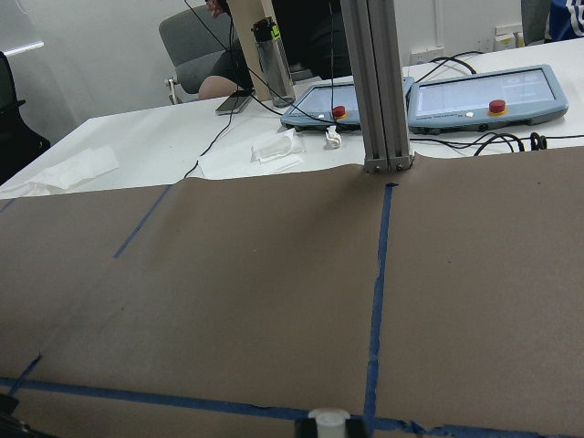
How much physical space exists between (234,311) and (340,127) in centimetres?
60.9

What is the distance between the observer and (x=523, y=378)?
348 millimetres

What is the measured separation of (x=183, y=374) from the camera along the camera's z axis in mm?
438

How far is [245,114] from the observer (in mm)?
1238

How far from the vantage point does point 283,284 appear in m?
0.505

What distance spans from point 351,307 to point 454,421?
5.83 inches

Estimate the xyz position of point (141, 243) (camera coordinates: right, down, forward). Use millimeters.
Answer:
(-234, 40, 653)

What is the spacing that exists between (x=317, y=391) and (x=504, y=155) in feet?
1.385

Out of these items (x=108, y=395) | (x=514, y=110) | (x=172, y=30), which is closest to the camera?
(x=108, y=395)

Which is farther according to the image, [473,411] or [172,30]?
[172,30]

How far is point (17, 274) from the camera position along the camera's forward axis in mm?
672

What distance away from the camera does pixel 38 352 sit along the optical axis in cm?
51.7

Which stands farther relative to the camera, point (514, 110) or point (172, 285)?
point (514, 110)

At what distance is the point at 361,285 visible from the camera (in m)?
0.472

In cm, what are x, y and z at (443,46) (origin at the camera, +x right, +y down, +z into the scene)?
(79.7, -91.2, 224.1)

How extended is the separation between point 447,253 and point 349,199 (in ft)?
0.565

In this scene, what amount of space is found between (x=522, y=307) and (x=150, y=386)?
14.88 inches

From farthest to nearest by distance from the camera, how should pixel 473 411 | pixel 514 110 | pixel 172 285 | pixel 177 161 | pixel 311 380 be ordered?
pixel 177 161, pixel 514 110, pixel 172 285, pixel 311 380, pixel 473 411

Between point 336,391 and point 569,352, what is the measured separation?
7.90 inches

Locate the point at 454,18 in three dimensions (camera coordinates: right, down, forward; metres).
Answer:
(0.826, -1.016, 2.150)

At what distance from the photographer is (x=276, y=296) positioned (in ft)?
1.615

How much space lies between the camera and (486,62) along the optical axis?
1.097m
